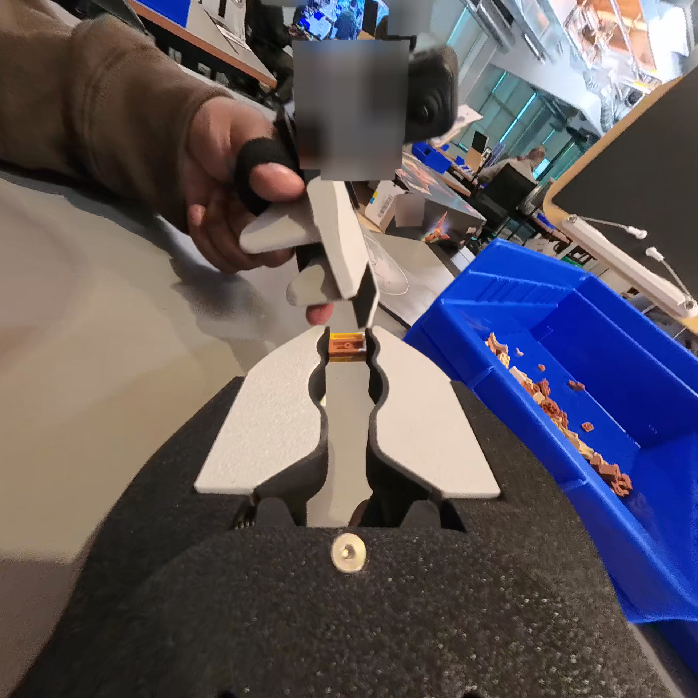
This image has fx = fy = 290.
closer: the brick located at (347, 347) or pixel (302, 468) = pixel (302, 468)
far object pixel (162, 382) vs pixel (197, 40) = pixel (197, 40)
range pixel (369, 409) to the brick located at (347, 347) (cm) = 11.0
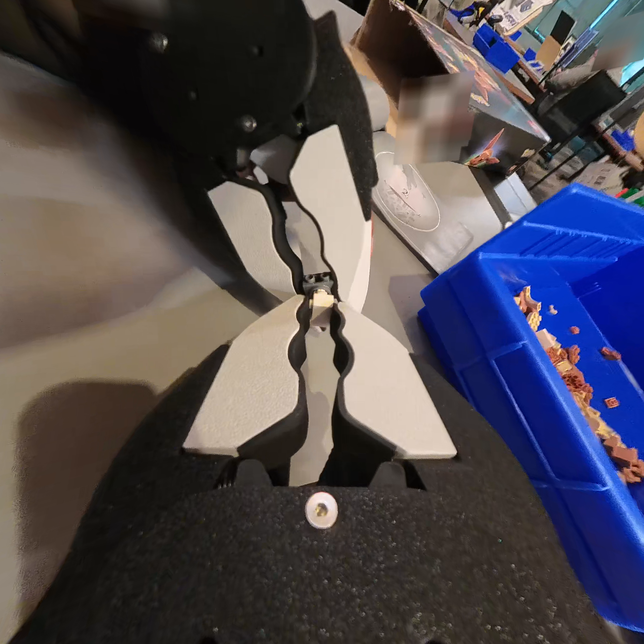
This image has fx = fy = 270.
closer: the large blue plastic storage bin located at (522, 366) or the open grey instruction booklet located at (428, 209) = large blue plastic storage bin
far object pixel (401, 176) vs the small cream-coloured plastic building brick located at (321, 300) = pixel (401, 176)
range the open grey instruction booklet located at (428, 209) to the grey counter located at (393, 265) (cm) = 12.5
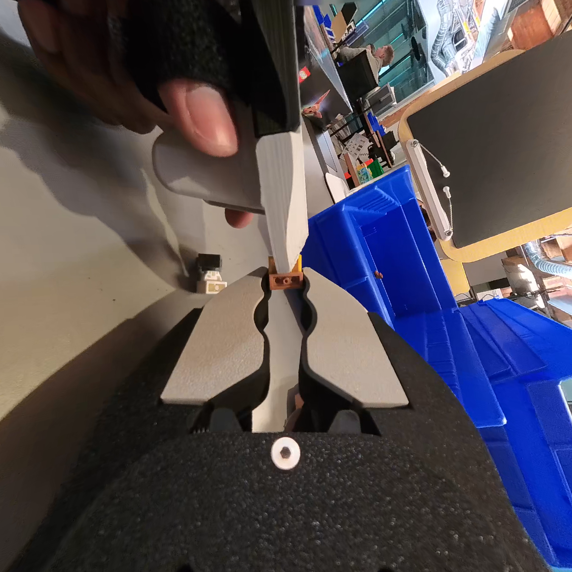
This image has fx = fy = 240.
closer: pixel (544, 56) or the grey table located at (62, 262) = grey table located at (62, 262)
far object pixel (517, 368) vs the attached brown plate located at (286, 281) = pixel (517, 368)
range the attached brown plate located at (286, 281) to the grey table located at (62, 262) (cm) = 9.5
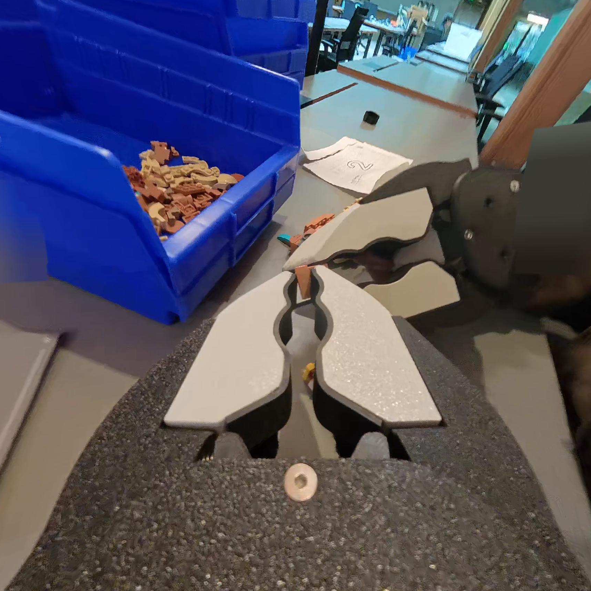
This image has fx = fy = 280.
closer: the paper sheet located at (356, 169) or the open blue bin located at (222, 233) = open blue bin
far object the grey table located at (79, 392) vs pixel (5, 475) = grey table located at (79, 392)
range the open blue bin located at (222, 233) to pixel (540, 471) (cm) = 26.8
